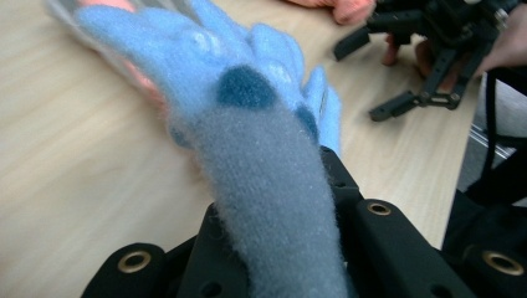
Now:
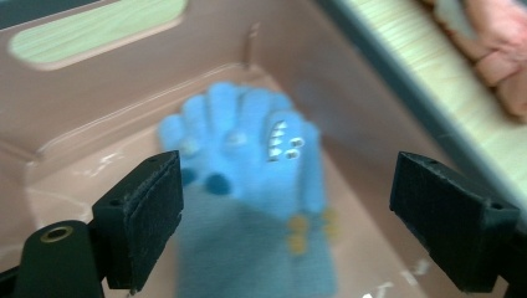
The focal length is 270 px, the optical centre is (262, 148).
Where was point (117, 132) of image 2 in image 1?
out of view
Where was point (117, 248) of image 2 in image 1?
on the gripper
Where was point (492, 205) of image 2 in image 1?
on the gripper
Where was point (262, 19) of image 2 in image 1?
out of view
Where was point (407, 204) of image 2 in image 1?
on the gripper
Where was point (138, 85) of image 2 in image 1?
out of view
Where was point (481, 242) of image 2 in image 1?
on the gripper
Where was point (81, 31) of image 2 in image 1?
out of view
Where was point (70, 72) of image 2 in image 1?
out of view
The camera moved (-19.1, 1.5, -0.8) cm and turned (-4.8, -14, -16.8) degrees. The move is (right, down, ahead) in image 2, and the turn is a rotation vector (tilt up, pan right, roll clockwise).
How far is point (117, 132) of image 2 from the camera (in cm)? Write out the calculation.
In image 1: out of view, so can't triangulate
Depth by eye ≈ 17.5 cm
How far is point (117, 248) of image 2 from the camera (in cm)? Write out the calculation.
In image 1: it moves with the camera, so can't triangulate
Depth by eye ≈ 5.9 cm
